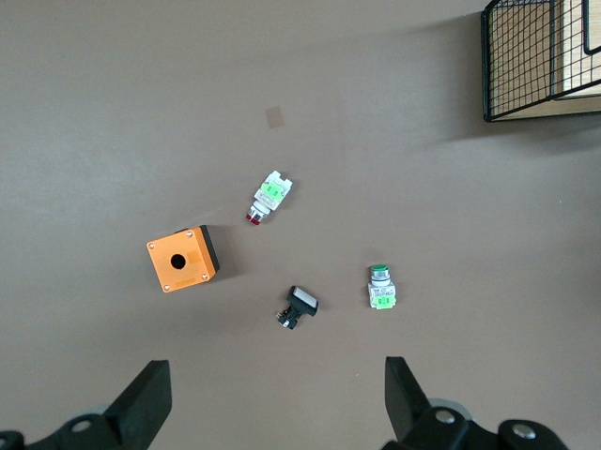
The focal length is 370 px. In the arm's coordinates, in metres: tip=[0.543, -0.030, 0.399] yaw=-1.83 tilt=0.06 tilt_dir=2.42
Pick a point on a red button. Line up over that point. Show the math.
Red button: pixel (269, 196)
Spot straight below the gripper: (304, 231)
Gap right in the image ≈ -0.049 m
Gap up in the image ≈ 0.055 m
Image right, in the arm's axes = (cos(yaw), sin(yaw)) = (cos(-1.83), sin(-1.83)) = (-0.256, -0.967)
Image up, in the arm's axes = (-sin(yaw), cos(yaw)) = (0.967, -0.256)
Move = gap right * image right + gap up * image up = -0.049 * (-0.256, -0.967) + 0.055 * (0.967, -0.256) = (0.066, 0.033) m
Goal = tip + move = (0.543, -0.030) + (0.066, 0.033) = (0.609, 0.003) m
Distance to move = sqrt(0.066^2 + 0.033^2) = 0.074 m
Lined up to begin with (within 0.02 m)? 0.074 >= 0.02, so no
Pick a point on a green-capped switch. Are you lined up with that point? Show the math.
Green-capped switch: pixel (380, 288)
Spot straight below the gripper: (304, 231)
Gap right in the image ≈ 0.114 m
Gap up in the image ≈ -0.085 m
Image right, in the arm's axes = (cos(yaw), sin(yaw)) = (cos(-1.83), sin(-1.83)) = (-0.256, -0.967)
Image up, in the arm's axes = (-sin(yaw), cos(yaw)) = (0.967, -0.256)
Move = gap right * image right + gap up * image up = 0.114 * (-0.256, -0.967) + (-0.085) * (0.967, -0.256) = (-0.111, -0.088) m
Goal = tip + move = (0.543, -0.030) + (-0.111, -0.088) = (0.432, -0.118) m
Distance to move = sqrt((-0.111)^2 + (-0.088)^2) = 0.142 m
Lined up (within 0.02 m)? 0.142 >= 0.02, so no
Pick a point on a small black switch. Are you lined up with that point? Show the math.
Small black switch: pixel (298, 306)
Spot straight below the gripper: (304, 231)
Gap right in the image ≈ -0.011 m
Gap up in the image ≈ -0.111 m
Image right, in the arm's axes = (cos(yaw), sin(yaw)) = (cos(-1.83), sin(-1.83)) = (-0.256, -0.967)
Image up, in the arm's axes = (-sin(yaw), cos(yaw)) = (0.967, -0.256)
Move = gap right * image right + gap up * image up = -0.011 * (-0.256, -0.967) + (-0.111) * (0.967, -0.256) = (-0.105, 0.039) m
Goal = tip + move = (0.543, -0.030) + (-0.105, 0.039) = (0.438, 0.009) m
Distance to move = sqrt((-0.105)^2 + 0.039^2) = 0.112 m
Lined up (within 0.02 m)? 0.112 >= 0.02, so no
